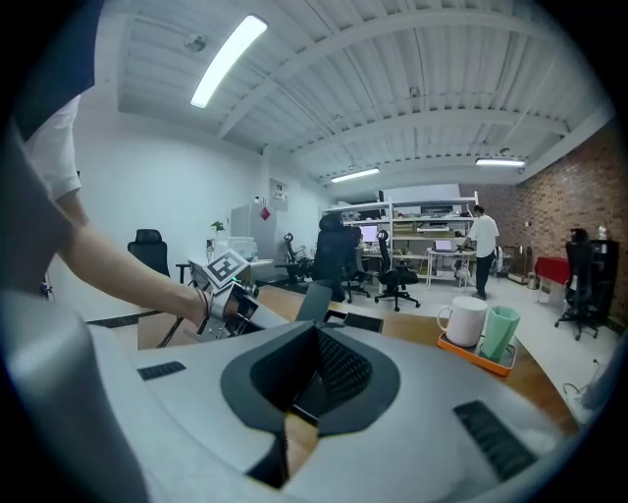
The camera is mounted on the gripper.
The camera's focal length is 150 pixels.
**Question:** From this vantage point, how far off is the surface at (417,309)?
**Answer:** 175.4 cm

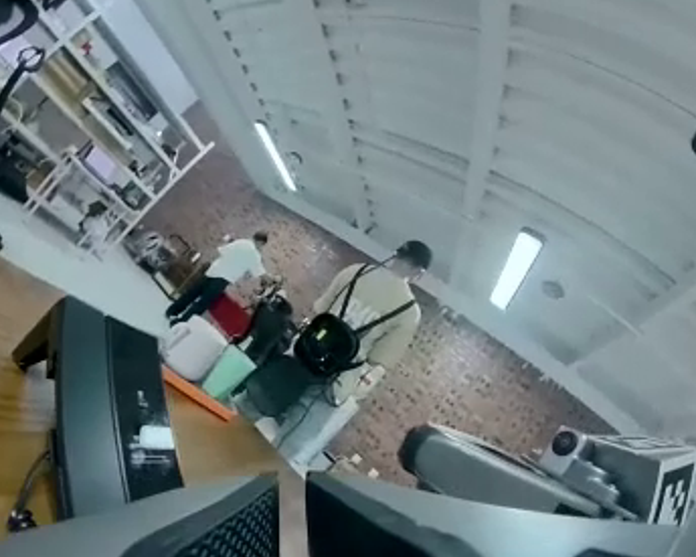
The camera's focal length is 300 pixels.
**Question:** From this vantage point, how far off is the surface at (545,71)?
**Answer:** 142.3 cm

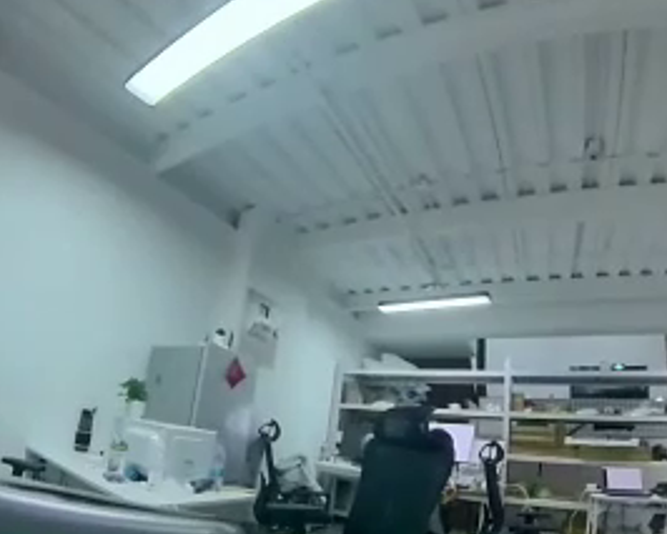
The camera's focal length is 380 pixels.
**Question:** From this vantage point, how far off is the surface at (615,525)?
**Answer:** 249.6 cm

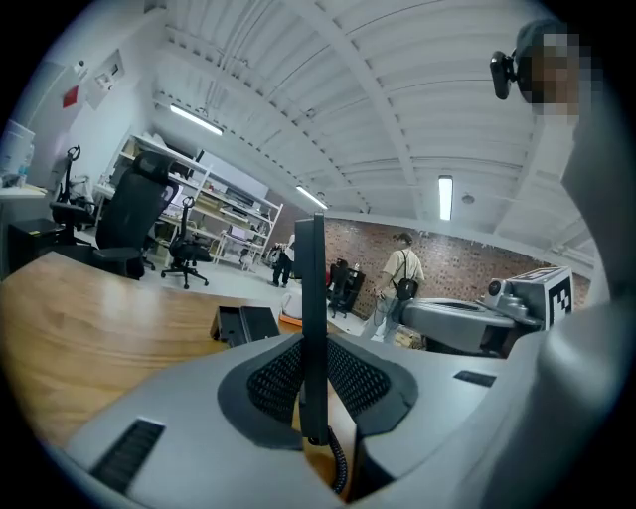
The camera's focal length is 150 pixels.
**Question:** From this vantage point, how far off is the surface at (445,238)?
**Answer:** 262.0 cm

